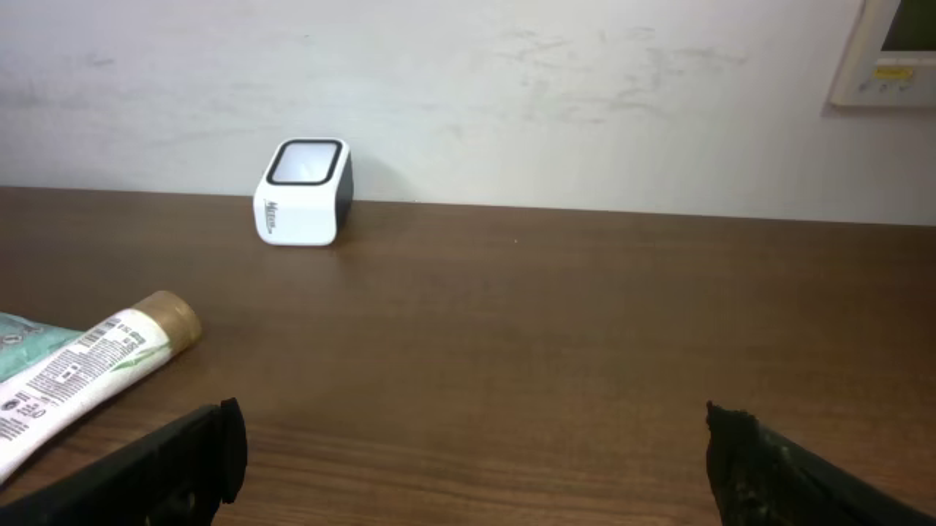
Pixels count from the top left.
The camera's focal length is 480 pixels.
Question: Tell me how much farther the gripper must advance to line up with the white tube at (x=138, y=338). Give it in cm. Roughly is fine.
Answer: 20 centimetres

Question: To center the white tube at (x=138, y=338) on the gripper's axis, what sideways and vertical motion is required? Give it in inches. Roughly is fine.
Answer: left by 9 inches / down by 4 inches

